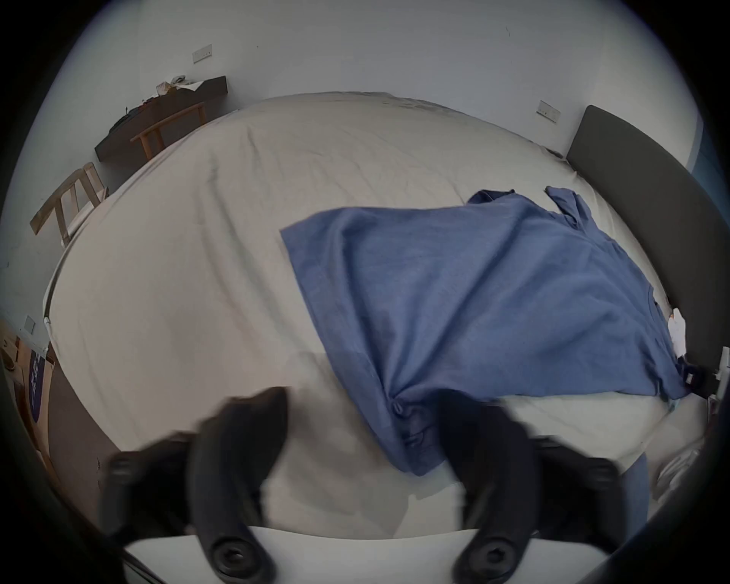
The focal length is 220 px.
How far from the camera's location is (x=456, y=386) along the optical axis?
4.59 inches

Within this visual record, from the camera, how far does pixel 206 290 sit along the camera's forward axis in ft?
0.473

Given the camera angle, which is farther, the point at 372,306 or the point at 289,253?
the point at 289,253

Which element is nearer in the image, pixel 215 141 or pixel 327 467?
pixel 327 467

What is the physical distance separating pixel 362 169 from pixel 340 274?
183 millimetres

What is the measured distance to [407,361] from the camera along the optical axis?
0.125 m

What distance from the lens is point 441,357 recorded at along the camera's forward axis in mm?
129

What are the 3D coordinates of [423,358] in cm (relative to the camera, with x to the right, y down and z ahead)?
(3.5, 4.0, 12.5)

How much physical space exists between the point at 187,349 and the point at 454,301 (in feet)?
0.640

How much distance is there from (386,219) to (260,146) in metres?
0.312

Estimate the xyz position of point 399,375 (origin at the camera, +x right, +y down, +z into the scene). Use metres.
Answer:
(0.020, 0.048, 0.120)

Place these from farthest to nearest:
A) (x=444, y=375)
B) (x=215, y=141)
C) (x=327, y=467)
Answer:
1. (x=215, y=141)
2. (x=444, y=375)
3. (x=327, y=467)

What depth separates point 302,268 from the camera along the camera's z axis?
15.9 centimetres

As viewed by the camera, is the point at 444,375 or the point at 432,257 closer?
the point at 444,375

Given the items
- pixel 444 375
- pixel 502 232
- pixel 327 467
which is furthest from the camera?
pixel 502 232

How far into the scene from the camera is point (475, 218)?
0.635ft

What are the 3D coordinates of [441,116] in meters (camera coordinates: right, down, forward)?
(0.293, -0.682, 0.623)

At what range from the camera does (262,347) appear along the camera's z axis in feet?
0.415

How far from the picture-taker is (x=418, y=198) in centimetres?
22.6

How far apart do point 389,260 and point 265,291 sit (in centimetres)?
9.6

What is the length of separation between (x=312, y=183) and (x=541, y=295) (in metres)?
0.269

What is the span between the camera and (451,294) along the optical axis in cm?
14.7

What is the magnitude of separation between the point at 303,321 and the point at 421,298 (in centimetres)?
8.2
